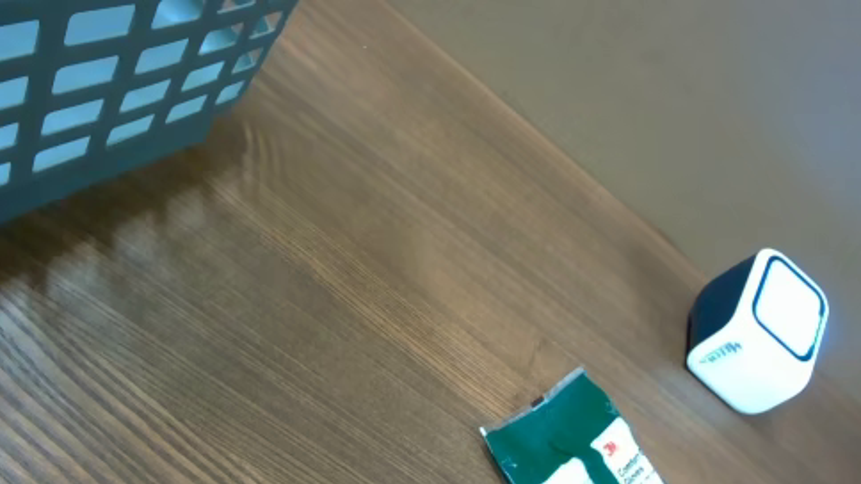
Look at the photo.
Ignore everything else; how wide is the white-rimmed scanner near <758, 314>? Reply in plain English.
Side to side, the width of the white-rimmed scanner near <758, 314> is about 12 cm.

